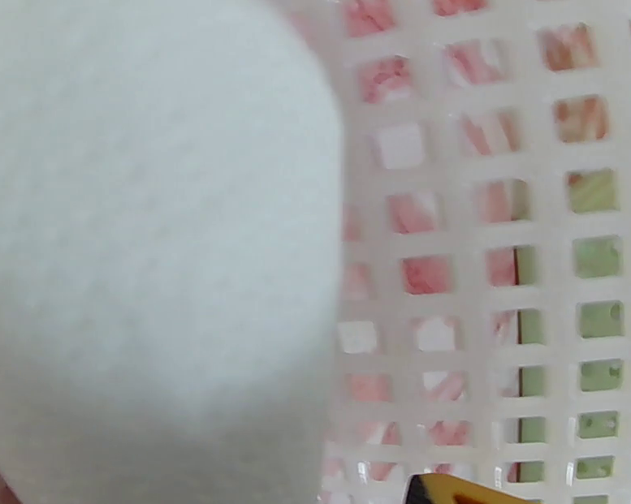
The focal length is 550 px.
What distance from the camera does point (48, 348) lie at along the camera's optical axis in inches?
1.65

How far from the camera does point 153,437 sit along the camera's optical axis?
47mm

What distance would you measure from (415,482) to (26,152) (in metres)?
0.081

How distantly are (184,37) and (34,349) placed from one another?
1.18 inches

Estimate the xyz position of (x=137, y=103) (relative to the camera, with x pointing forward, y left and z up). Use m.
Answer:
(0.043, 0.015, 0.012)

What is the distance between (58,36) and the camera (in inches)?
1.53

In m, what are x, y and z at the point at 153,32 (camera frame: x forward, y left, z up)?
(0.043, 0.014, 0.019)

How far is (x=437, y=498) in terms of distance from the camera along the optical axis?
81 millimetres

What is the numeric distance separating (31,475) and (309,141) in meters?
0.043

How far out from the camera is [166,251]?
0.046 meters

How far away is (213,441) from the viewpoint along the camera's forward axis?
0.050 m

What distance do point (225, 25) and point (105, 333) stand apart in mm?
29

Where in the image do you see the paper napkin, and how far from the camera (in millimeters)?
[92, 200], 42 millimeters

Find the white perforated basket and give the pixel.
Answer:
[538,79]

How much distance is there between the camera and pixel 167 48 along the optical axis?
4.4 cm

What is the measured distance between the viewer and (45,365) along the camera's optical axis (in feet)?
0.138
